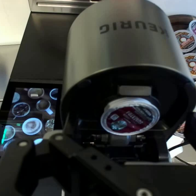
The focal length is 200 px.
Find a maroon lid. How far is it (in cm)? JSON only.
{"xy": [130, 116], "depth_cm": 17.3}
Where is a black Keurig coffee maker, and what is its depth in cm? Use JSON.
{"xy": [124, 46], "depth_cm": 14.8}
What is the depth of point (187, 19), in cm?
41.8
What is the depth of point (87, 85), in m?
0.150
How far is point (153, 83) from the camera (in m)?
0.156
